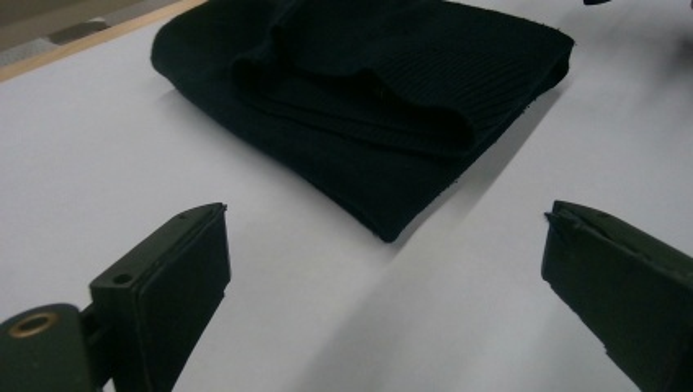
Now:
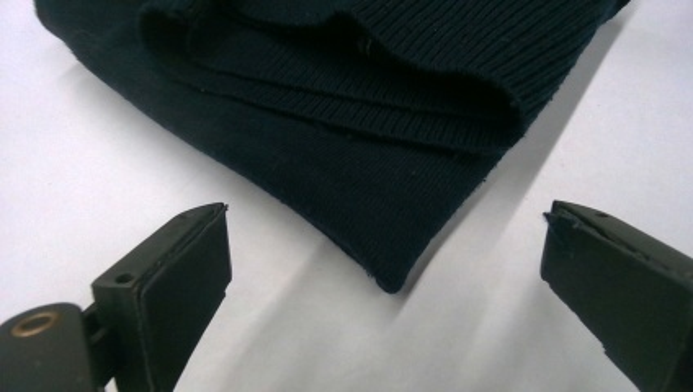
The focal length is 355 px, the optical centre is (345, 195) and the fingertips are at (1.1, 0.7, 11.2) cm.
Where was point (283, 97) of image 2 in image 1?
[323, 119]
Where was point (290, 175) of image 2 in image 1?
[324, 164]
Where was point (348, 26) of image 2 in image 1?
[370, 78]
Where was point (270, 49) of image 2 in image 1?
[314, 90]
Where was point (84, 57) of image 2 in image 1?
[182, 88]
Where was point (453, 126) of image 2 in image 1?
[434, 141]
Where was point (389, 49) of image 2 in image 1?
[396, 93]
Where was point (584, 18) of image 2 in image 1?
[519, 82]
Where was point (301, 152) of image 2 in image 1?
[333, 151]
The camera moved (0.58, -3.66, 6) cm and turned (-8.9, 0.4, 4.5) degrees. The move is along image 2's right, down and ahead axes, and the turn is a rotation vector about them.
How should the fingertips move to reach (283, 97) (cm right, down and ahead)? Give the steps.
Same point in image 1: (323, 119)
Lens distortion: small
Without the rotation = (323, 119) rotated by (8.9, -0.4, -4.5) degrees = (311, 61)
Disparity in y = 61 - 97 = -36 px
Pixels from centre = 61 - 195 = -134 px
Depth = (focal length · move down - pixels from centre · move ahead) / disparity = (355 · (-3.66) - (-134) · 6) / (-36) = (-1299.3 - (-804)) / (-36) = -495.3 / (-36) = 13.8 cm
Right of the camera = (x - centre x) · depth / focal length = (283 - 345) · 13.8 / 355 = -2.4 cm
Down from the camera = (y - centre y) · depth / focal length = (97 - 195) · 13.8 / 355 = -3.8 cm
From the fingertips = (right, down, depth) - fingertips = (-2.4, -3.8, 13.8) - (1.1, 0.7, 11.2) = (-3.5, -4.5, 2.6) cm
Between the fingers? no
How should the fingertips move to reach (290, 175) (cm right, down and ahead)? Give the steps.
Same point in image 1: (324, 164)
Lens distortion: small
Without the rotation = (324, 164) rotated by (8.9, -0.4, -4.5) degrees = (316, 109)
Disparity in y = 109 - 175 = -66 px
Pixels from centre = 109 - 195 = -86 px
Depth = (focal length · move down - pixels from centre · move ahead) / disparity = (355 · (-3.66) - (-86) · 6) / (-66) = (-1299.3 - (-516)) / (-66) = -783.3 / (-66) = 11.9 cm
Right of the camera = (x - centre x) · depth / focal length = (290 - 345) · 11.9 / 355 = -1.8 cm
Down from the camera = (y - centre y) · depth / focal length = (175 - 195) · 11.9 / 355 = -0.7 cm
From the fingertips = (right, down, depth) - fingertips = (-1.8, -0.7, 11.9) - (1.1, 0.7, 11.2) = (-2.9, -1.4, 0.7) cm
Between the fingers? maybe
